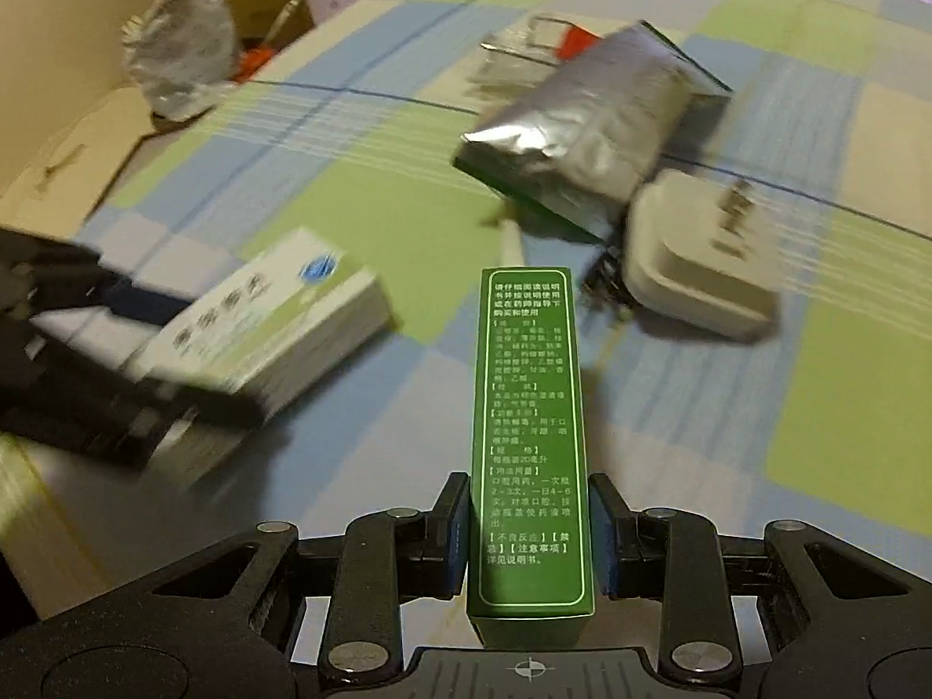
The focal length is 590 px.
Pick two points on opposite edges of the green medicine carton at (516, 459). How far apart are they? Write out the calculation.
True size ≈ 2.6 cm
Opposite edges: (473, 459), (585, 459)
Apparent size = 585 − 473 = 112 px
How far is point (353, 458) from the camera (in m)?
0.221
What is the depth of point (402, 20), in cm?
47.9
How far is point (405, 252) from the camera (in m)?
0.288
